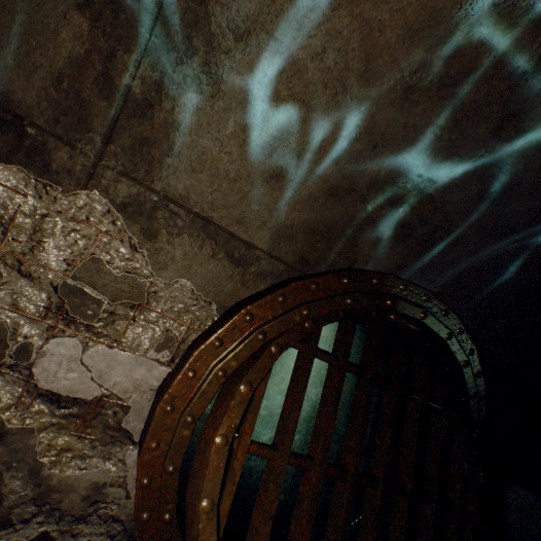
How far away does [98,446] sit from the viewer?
2.25 m

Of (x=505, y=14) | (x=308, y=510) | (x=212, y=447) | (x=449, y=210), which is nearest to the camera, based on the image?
(x=505, y=14)

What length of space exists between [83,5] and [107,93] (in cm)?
36

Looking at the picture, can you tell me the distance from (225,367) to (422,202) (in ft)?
5.60

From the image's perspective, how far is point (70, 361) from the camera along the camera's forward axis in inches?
83.3

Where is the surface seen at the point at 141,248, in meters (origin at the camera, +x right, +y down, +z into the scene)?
(-0.82, -0.14, 2.11)

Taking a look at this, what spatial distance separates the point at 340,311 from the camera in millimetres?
2460

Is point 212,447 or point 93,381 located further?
point 93,381

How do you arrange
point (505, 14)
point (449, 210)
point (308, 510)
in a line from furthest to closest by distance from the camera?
point (449, 210) > point (308, 510) > point (505, 14)

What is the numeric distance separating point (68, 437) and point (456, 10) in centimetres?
322

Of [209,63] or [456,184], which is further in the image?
[456,184]

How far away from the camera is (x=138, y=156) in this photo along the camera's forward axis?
1.94 metres

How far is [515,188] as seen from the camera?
209 centimetres

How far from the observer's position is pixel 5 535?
2.15 m

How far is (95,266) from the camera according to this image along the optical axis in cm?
206

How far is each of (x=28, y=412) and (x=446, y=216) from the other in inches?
120

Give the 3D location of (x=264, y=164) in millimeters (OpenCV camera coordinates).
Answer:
(-34, -655, 2043)

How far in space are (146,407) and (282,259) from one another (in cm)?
142

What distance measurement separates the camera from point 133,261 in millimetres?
2114

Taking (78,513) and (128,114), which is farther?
(78,513)

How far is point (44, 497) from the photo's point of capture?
2.19 metres

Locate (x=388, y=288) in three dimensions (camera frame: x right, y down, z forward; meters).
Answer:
(0.91, 0.14, 2.52)

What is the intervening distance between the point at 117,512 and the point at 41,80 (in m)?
2.81
